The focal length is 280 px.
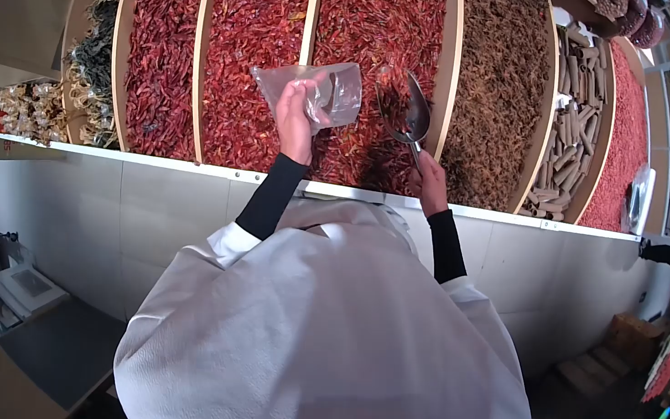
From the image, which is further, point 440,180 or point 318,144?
point 318,144

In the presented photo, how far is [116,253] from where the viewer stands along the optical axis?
1.64m

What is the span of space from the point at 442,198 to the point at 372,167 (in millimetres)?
212

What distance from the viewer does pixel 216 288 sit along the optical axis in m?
0.30

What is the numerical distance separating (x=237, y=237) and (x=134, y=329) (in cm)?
22.3

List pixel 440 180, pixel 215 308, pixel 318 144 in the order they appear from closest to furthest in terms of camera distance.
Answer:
pixel 215 308 < pixel 440 180 < pixel 318 144

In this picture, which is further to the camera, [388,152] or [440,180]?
[388,152]

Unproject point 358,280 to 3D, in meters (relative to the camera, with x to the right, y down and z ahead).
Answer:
(0.027, 0.081, 0.315)

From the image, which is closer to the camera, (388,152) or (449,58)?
(449,58)

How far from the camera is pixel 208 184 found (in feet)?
4.47

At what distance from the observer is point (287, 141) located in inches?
14.73

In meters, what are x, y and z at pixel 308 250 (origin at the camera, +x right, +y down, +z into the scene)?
(-0.034, 0.053, 0.361)

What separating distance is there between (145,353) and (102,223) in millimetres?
2229

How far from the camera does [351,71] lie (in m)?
0.46

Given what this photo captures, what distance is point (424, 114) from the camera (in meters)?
0.49

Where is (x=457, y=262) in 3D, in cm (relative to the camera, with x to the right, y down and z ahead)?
(23.2, 10.2, 49.1)

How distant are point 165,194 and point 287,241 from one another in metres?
1.41

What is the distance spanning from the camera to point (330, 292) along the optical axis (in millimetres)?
290

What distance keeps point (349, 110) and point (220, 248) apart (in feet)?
1.05

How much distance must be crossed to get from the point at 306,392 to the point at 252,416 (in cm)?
4.4

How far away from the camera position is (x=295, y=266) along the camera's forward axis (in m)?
0.33

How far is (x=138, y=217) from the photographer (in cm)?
152.5

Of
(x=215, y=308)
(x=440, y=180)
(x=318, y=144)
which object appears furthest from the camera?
(x=318, y=144)
